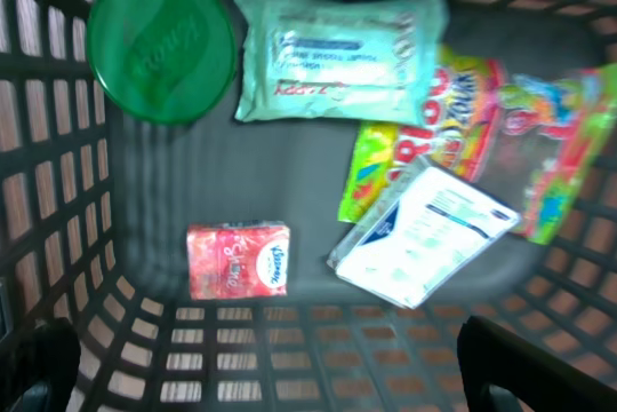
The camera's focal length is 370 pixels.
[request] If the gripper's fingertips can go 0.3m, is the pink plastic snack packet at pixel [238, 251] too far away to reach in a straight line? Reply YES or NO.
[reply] NO
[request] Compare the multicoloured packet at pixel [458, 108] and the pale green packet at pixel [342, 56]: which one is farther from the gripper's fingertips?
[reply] the multicoloured packet
